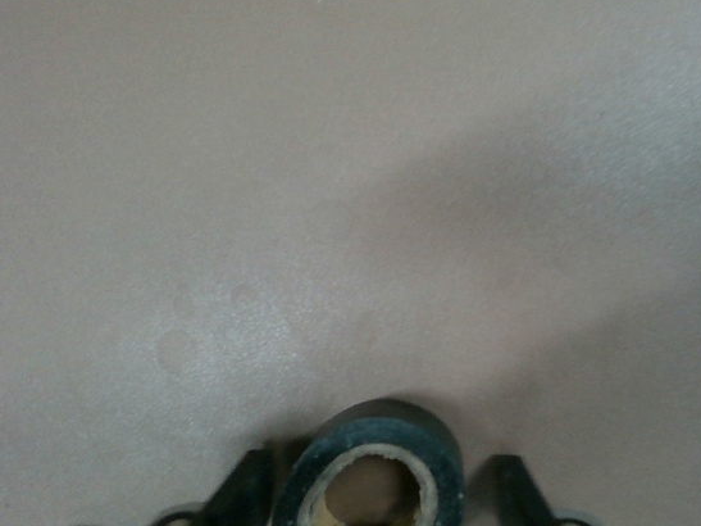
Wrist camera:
How far am I from the dark tape roll at (372, 513), measured at the fingertips in m? No need to be exact.
0.02 m

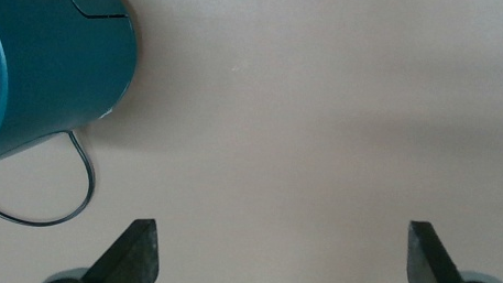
How far am I from the big dark teal cylindrical container at (42, 61), measured at the fingertips in m? No need to be exact.
0.35 m

